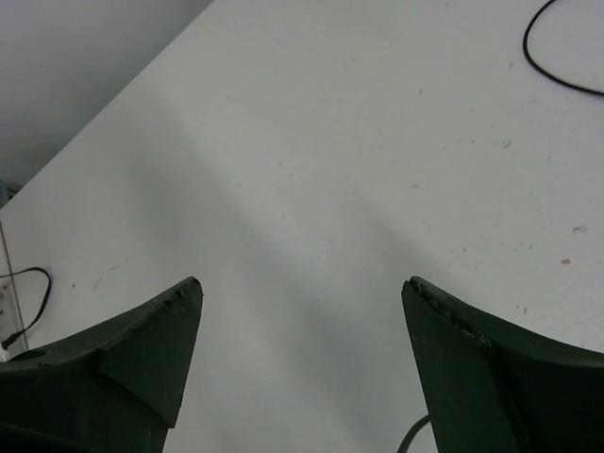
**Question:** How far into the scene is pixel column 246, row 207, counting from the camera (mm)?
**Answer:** 394 millimeters

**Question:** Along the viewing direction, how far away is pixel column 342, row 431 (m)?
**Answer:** 0.286 meters

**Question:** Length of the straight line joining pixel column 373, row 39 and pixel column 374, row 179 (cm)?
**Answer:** 17.4 centimeters

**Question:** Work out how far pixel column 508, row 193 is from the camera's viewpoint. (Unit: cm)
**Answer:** 29.9 centimeters

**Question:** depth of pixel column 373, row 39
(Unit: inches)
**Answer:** 16.0 inches

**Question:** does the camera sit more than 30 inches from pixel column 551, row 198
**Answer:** no

